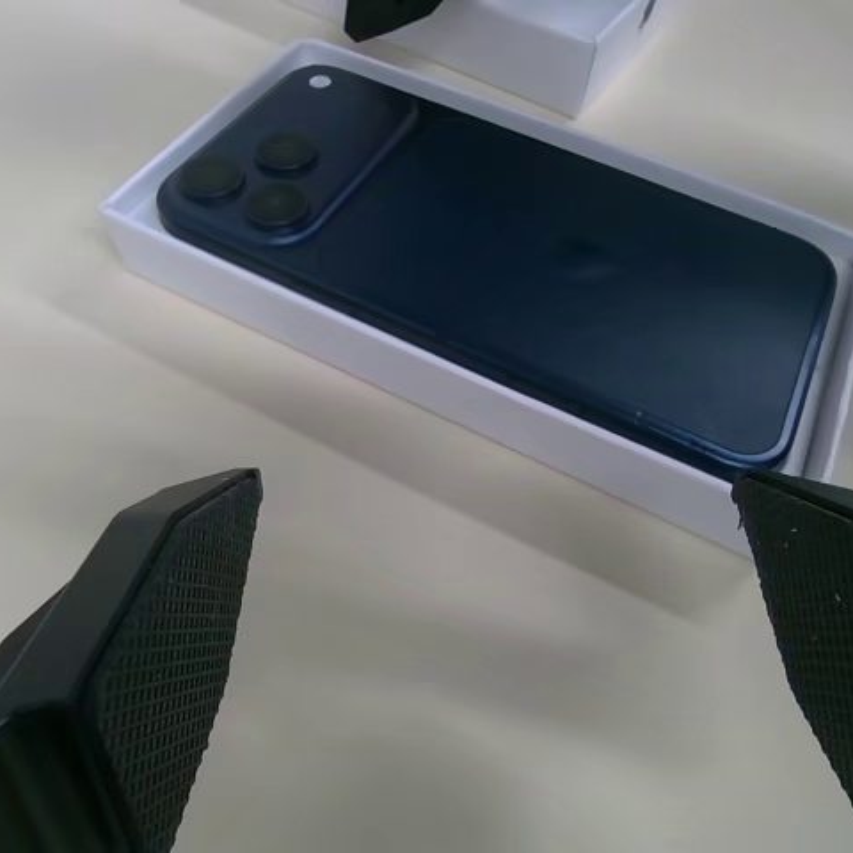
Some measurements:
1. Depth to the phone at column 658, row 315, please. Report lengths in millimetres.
154 millimetres, roughly.
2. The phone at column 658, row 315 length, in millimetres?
Around 147 millimetres long.
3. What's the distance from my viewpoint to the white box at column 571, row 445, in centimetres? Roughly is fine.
Roughly 14 centimetres.
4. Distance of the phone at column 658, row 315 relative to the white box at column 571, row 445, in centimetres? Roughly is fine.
Close to 4 centimetres.
